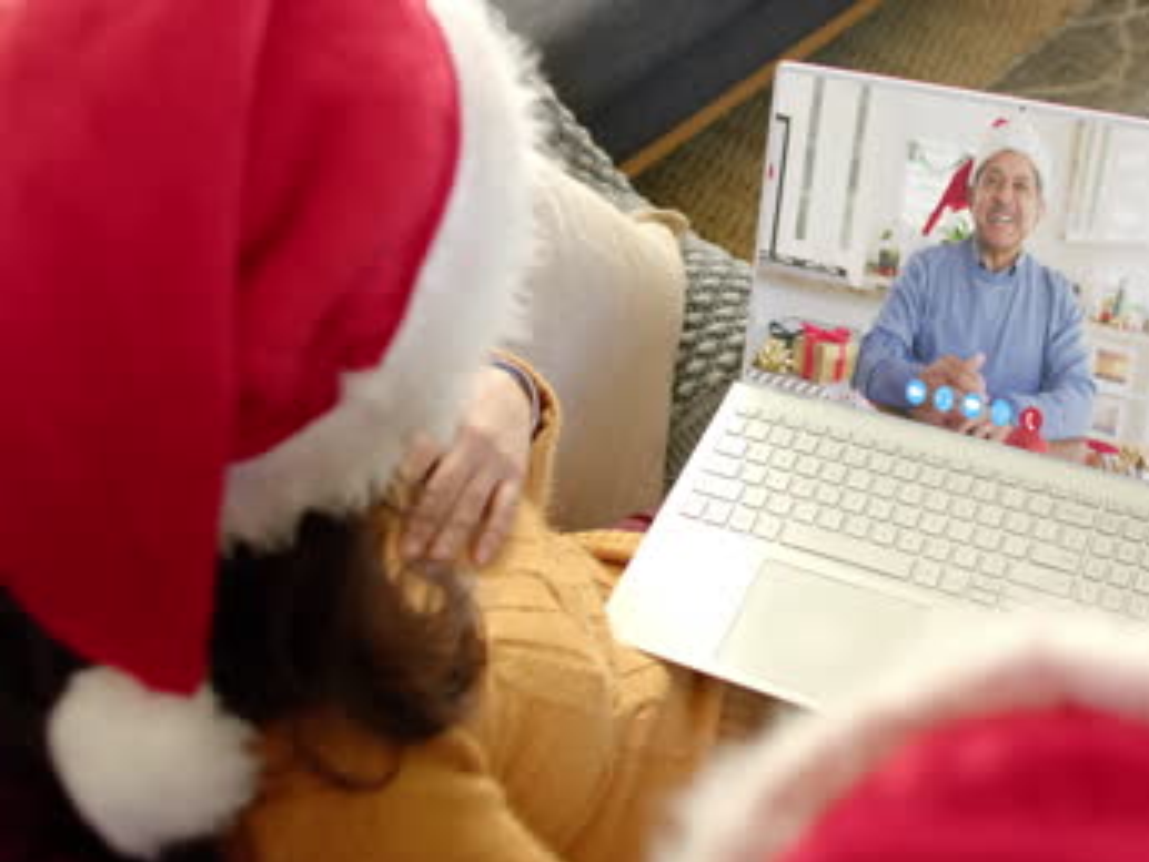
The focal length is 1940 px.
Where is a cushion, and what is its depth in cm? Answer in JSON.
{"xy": [604, 344], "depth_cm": 139.2}
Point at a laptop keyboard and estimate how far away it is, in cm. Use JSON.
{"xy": [937, 520], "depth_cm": 131.9}
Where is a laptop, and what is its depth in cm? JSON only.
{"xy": [964, 384], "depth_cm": 132.9}
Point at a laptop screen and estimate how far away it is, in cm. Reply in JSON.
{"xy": [1020, 271], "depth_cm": 129.4}
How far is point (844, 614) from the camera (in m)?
1.29
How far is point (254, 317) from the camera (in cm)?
89.9
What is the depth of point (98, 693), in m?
0.93
